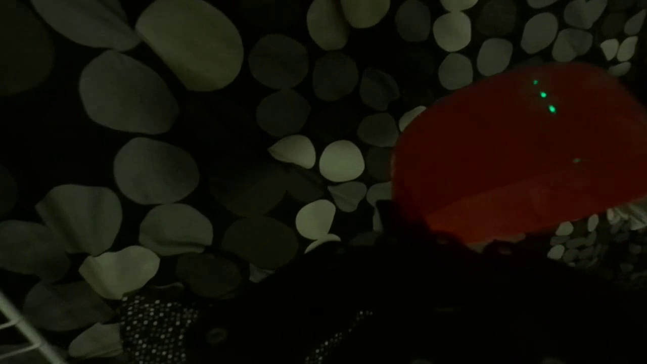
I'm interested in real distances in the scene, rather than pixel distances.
How far is the point at (462, 27) to the point at (215, 299)?
Straight line: 41.5 cm.
How far is the point at (593, 249) to the point at (419, 102)?
Straight line: 45.1 cm.
How far is the point at (288, 241) to the point at (592, 20)?
Straight line: 41.2 cm.
depth check: the point at (288, 241) vs the point at (462, 27), which is farther
The point at (288, 241), it's more distant.
Say the depth of the point at (419, 102).
About 40.7 cm.
